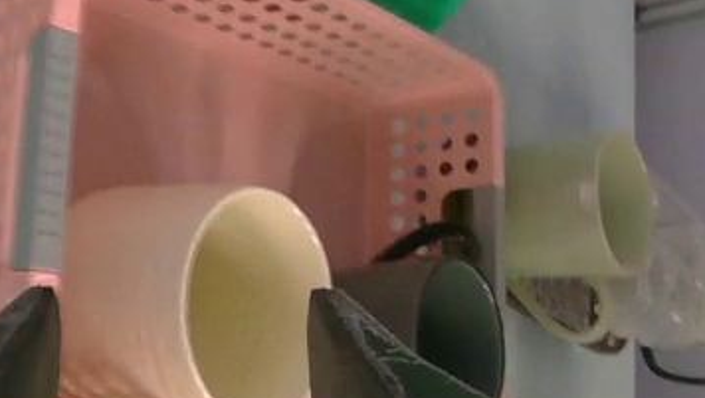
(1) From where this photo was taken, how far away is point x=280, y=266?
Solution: That's 36.0 centimeters.
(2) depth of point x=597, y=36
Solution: Depth: 86.2 centimeters.
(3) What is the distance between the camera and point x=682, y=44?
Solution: Somewhere near 98.6 centimeters.
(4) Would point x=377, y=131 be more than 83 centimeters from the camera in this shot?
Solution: Nope.
